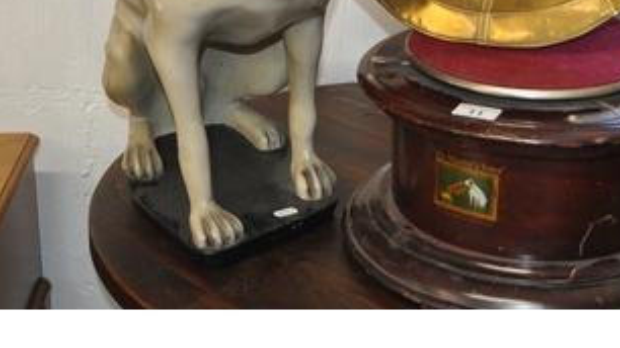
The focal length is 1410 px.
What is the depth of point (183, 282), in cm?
145.7
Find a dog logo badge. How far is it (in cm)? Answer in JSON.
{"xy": [467, 189], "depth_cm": 144.1}
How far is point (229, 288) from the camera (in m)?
1.446
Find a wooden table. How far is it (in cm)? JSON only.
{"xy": [321, 247], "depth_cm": 151.6}
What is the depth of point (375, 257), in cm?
147.1
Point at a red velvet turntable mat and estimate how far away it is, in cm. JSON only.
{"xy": [544, 63], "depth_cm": 149.7}
